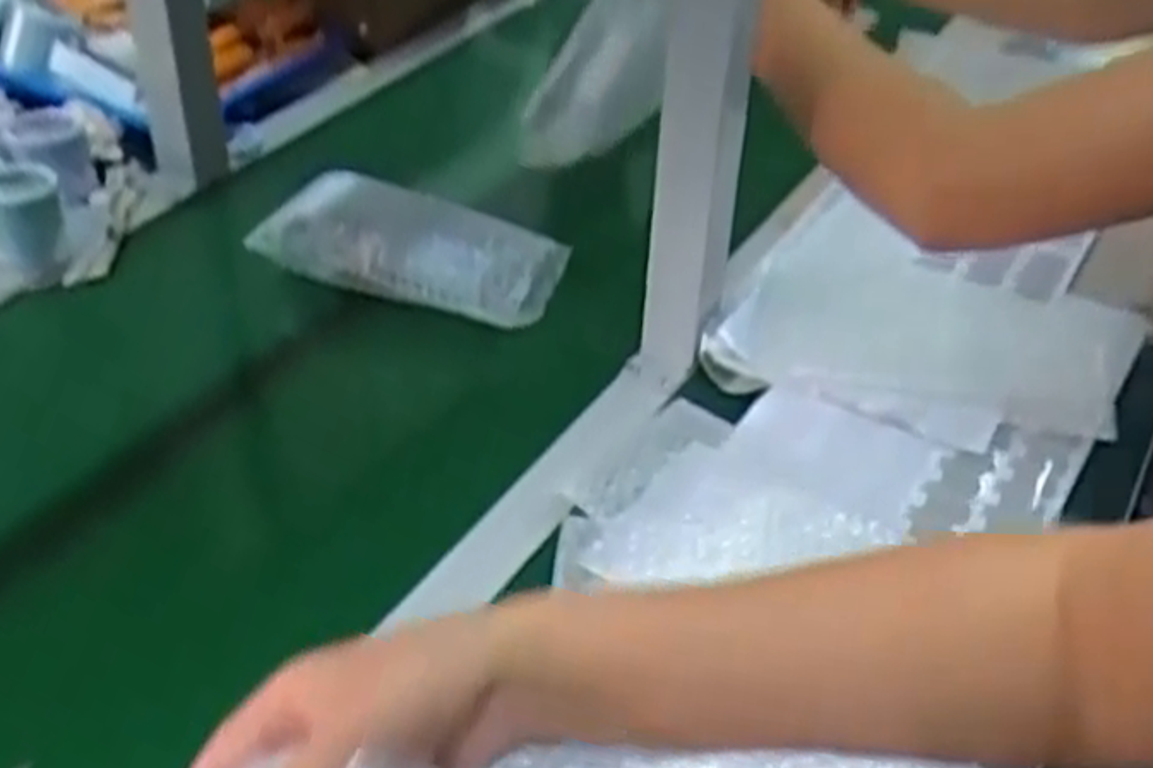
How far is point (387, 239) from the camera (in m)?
0.882
